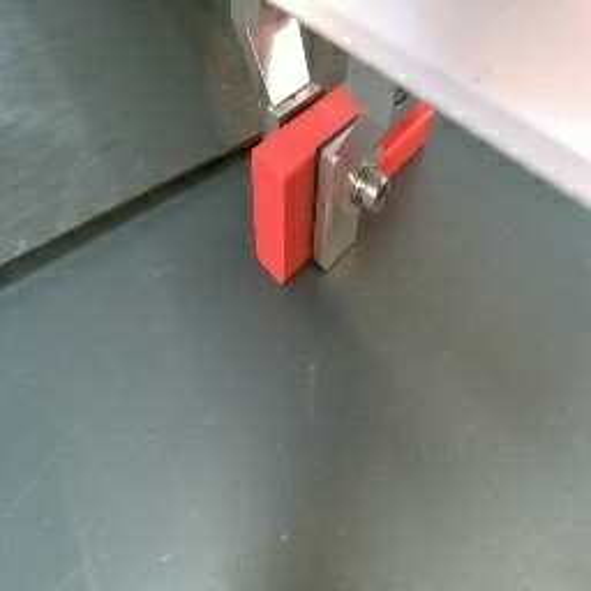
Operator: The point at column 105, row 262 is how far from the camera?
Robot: Around 14.6cm
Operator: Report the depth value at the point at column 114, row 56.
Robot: Around 14.4cm
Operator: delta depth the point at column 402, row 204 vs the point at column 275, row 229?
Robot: Around 3.3cm
